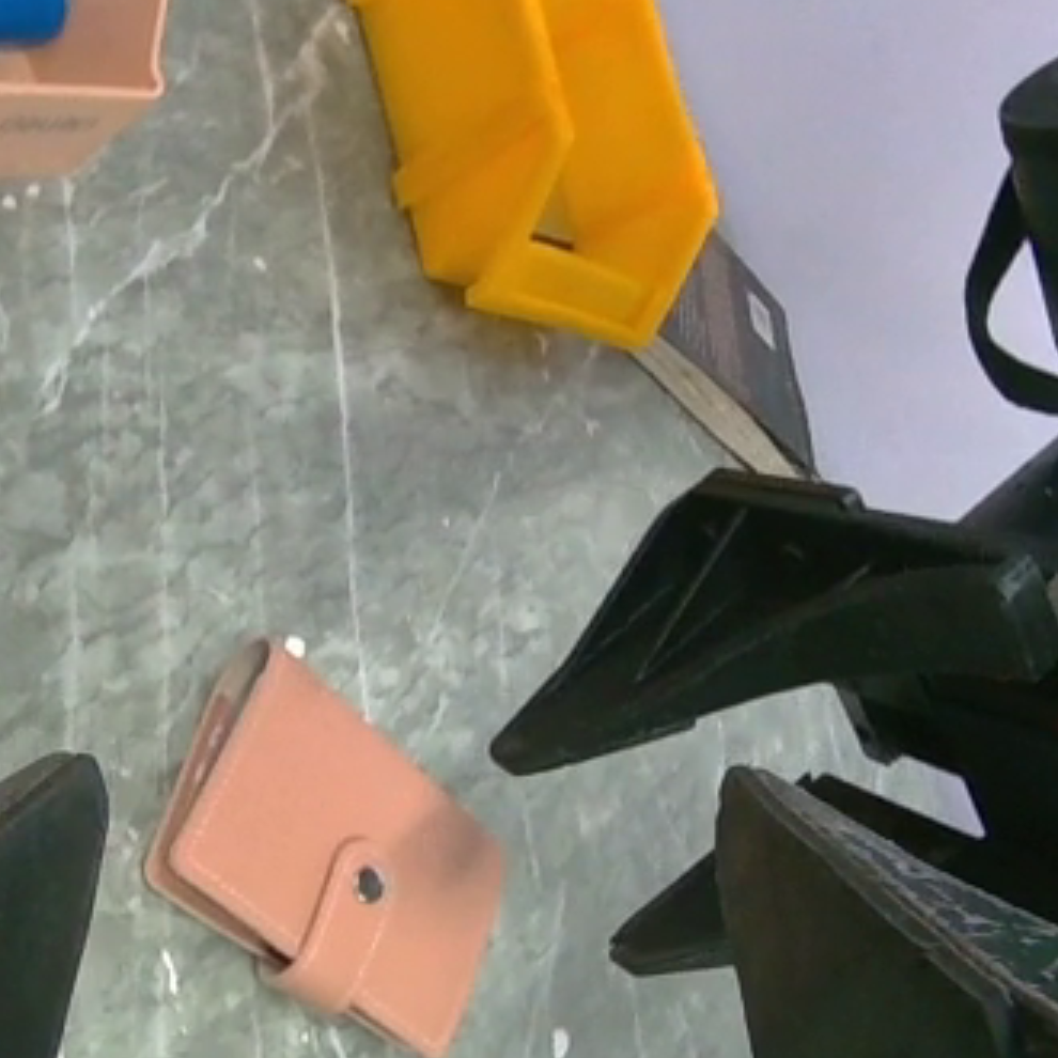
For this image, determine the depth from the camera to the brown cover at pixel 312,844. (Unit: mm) I'd say 325 mm.
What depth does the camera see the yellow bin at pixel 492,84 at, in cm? Roughly 44.6 cm from the viewpoint.
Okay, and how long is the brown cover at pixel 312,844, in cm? Looks like 10.5 cm.
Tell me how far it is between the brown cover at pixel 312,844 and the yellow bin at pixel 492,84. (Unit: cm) 28.3 cm or so.
